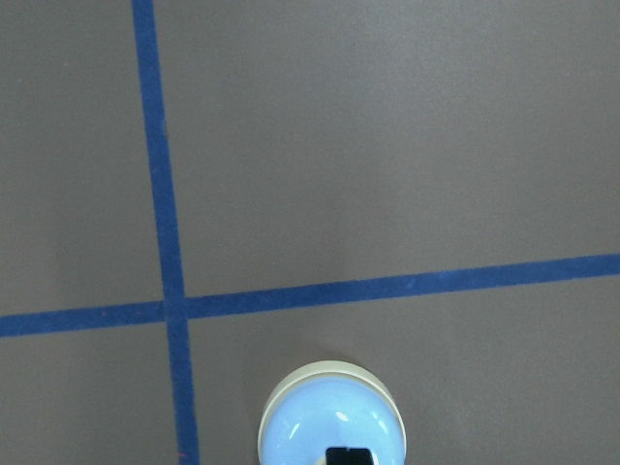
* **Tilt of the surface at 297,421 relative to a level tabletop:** 29 degrees
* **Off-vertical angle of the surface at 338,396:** 49 degrees
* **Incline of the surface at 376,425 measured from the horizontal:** 32 degrees
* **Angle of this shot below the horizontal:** 89 degrees
